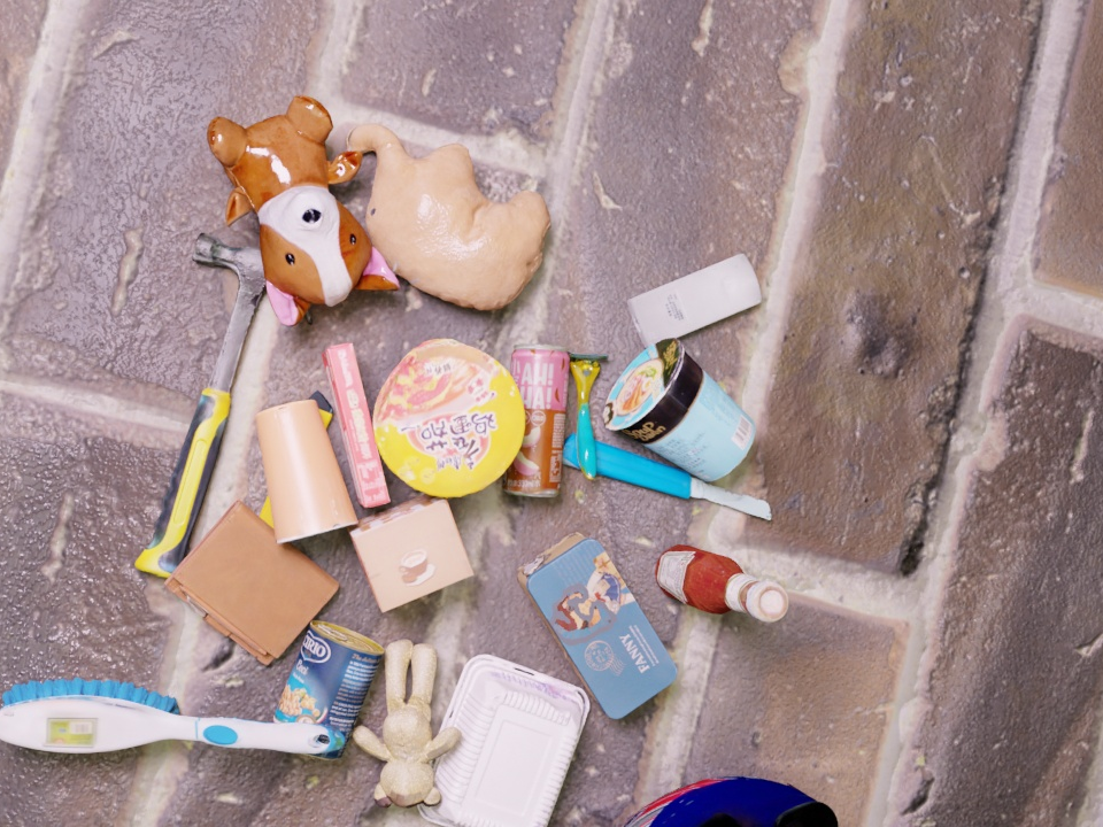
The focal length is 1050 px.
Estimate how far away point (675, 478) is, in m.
1.065
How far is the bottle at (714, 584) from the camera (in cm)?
98.4
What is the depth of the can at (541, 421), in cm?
103.4
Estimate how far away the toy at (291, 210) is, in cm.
96.1
